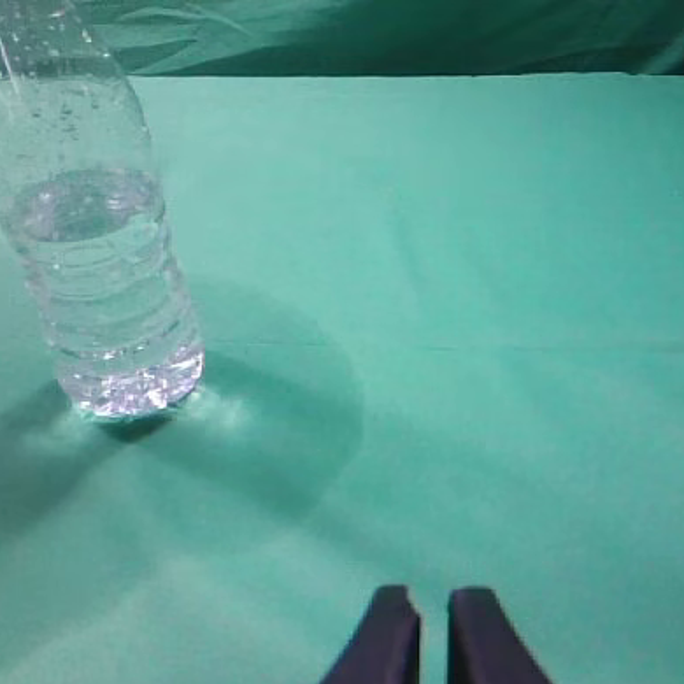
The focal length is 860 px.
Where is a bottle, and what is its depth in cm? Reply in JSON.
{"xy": [90, 228], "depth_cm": 28.4}
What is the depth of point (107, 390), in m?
0.327
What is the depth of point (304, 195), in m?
0.505
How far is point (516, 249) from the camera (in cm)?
44.9
